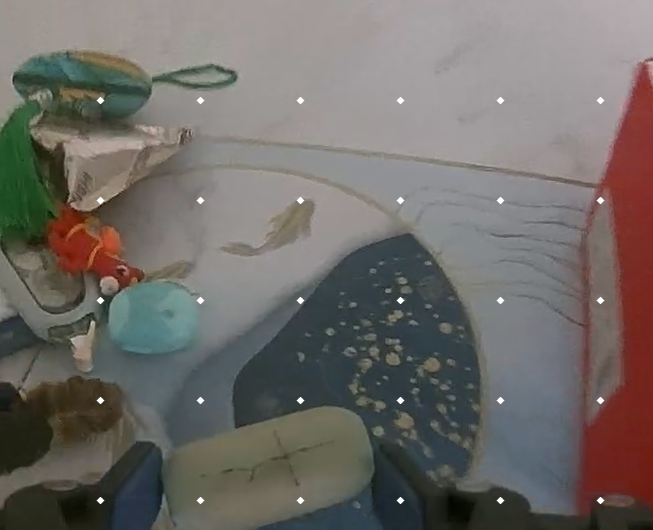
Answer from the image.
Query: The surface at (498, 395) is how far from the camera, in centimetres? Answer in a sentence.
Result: Measured from the camera, the surface at (498, 395) is 26.7 centimeters away.
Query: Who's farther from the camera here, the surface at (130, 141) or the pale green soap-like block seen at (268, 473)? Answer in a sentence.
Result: Of the surface at (130, 141) and the pale green soap-like block seen at (268, 473), the one sitting further away is the surface at (130, 141).
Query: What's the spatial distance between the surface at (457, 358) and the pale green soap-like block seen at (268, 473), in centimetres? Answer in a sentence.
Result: Between the surface at (457, 358) and the pale green soap-like block seen at (268, 473), the distance is 15.8 centimeters.
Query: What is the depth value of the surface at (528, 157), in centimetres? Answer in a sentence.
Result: Looking through the camera, the surface at (528, 157) is about 35.8 centimeters away.
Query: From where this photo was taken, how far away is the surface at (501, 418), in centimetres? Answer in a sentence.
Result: The surface at (501, 418) is at a depth of 26.1 centimeters.
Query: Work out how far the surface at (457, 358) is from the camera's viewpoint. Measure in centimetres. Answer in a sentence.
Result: From the viewpoint of this photo, the surface at (457, 358) is 27.9 centimeters away.
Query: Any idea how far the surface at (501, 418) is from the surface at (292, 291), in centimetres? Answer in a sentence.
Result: A straight line from the surface at (501, 418) to the surface at (292, 291) would be 10.9 centimeters long.
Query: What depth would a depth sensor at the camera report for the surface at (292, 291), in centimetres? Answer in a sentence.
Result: The distance between the lens and the surface at (292, 291) is 30.2 centimeters.
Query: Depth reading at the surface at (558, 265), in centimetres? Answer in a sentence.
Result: Looking through the camera, the surface at (558, 265) is about 31.0 centimeters away.
